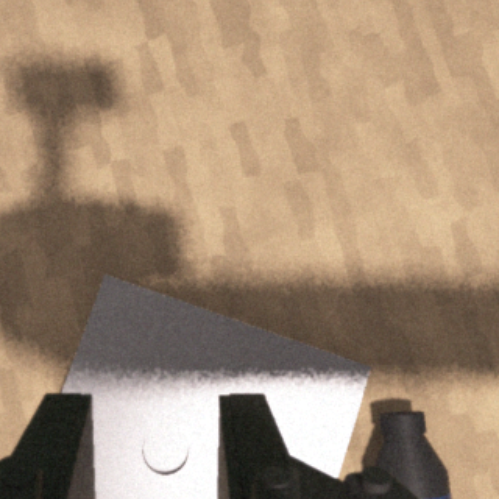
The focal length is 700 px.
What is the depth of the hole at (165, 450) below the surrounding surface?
10 mm

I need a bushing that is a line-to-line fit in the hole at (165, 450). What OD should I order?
33 mm

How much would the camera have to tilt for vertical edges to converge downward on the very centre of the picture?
9°

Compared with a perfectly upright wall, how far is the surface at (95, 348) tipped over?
90°

